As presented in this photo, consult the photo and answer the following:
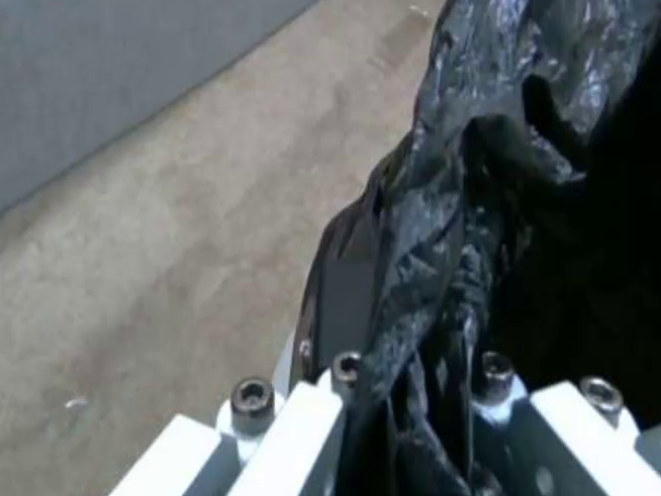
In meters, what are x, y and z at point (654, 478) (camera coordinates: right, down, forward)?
(0.048, 0.026, 0.071)

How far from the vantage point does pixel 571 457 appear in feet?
0.253

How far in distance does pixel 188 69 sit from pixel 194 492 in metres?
0.598

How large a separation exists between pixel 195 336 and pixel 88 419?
0.105 metres

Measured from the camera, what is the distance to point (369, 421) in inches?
3.74

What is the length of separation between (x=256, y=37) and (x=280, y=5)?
5.9 centimetres

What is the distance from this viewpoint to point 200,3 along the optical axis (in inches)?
23.08

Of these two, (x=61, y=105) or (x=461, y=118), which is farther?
(x=61, y=105)

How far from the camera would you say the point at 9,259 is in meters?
0.463

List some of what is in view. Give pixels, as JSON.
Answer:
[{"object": "bag", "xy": [467, 241]}]

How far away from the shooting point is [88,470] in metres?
0.390

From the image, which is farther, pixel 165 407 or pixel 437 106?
pixel 165 407

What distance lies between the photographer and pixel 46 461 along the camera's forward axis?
38.6 centimetres

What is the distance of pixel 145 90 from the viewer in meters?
0.569

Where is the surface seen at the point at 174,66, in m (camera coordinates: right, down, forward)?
(-0.185, -0.162, 0.593)

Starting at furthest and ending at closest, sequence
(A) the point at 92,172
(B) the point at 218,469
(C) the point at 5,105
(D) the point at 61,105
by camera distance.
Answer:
(A) the point at 92,172 > (D) the point at 61,105 > (C) the point at 5,105 > (B) the point at 218,469

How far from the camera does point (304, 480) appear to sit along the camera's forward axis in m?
0.075

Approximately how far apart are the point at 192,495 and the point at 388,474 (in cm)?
3.6
